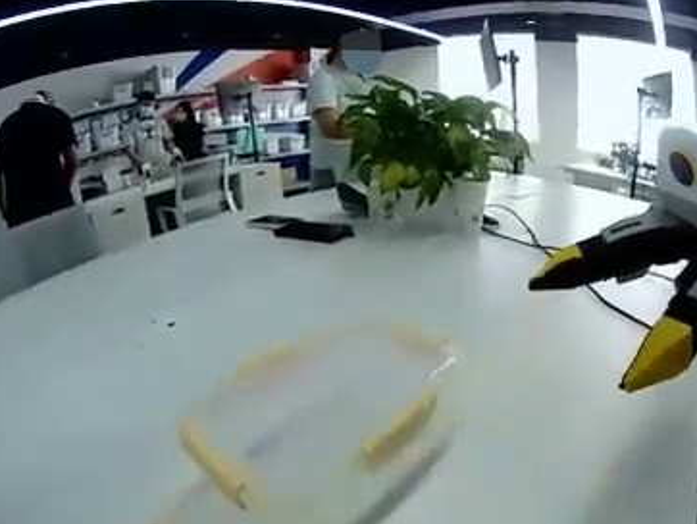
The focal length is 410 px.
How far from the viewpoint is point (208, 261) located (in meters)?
0.743

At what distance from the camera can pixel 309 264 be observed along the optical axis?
666mm

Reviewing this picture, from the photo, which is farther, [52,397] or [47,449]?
[52,397]

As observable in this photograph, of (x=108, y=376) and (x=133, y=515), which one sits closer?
(x=133, y=515)

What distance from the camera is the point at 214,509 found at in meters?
0.219

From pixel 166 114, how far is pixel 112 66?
141.7 cm

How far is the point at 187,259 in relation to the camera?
773mm

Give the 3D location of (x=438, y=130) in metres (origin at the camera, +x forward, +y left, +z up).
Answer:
(0.739, -0.166, 0.257)

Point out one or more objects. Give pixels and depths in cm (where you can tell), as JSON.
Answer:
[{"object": "clear plastic food container", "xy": [322, 426]}, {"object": "white round table", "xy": [35, 436], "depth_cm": 28.5}, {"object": "potted plant", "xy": [428, 147], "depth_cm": 76.1}]

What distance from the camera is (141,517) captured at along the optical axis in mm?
209

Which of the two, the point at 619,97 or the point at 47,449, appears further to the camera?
the point at 619,97

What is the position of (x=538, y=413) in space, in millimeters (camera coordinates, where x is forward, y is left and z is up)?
(293, -158, -118)

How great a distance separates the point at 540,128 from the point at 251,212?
15.161 ft

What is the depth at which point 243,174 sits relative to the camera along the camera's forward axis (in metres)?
3.285

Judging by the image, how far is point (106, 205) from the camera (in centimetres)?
258.0

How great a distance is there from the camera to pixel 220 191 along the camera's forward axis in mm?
3216

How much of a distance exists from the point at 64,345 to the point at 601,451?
63.8 cm

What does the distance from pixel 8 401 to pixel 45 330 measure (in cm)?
20.7
